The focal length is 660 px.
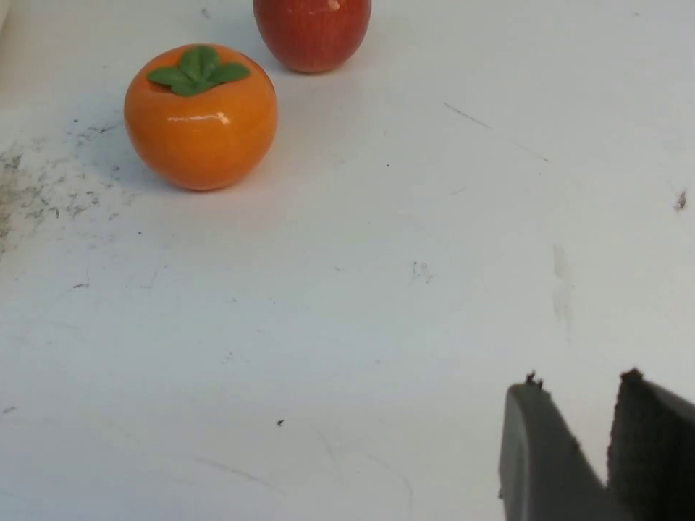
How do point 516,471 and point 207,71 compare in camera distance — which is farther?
point 207,71

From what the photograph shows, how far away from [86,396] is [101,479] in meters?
0.040

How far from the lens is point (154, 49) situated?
0.506 m

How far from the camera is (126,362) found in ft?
0.905

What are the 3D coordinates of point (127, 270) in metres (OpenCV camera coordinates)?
(-0.108, 0.005, 0.320)

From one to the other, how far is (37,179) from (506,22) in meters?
0.375

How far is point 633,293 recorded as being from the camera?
0.308 metres

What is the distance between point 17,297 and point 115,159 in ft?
0.389

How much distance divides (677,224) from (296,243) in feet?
0.644

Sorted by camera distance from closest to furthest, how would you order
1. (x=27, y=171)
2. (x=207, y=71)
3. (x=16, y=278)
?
(x=16, y=278)
(x=207, y=71)
(x=27, y=171)

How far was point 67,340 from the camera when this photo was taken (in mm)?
286

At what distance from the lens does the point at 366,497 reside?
231 mm

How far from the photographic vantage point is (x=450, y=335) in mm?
289

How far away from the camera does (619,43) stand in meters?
0.507

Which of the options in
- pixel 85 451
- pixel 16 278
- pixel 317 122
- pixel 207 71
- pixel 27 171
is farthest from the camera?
pixel 317 122

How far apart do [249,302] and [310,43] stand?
216mm

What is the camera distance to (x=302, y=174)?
38.3 cm

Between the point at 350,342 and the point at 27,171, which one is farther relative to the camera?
the point at 27,171

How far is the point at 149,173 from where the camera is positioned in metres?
0.382

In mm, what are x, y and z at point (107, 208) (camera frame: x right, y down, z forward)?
(-132, -28, 357)

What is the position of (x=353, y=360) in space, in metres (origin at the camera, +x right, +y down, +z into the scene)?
(0.003, 0.043, 0.278)

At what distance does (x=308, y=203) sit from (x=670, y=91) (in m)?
0.267
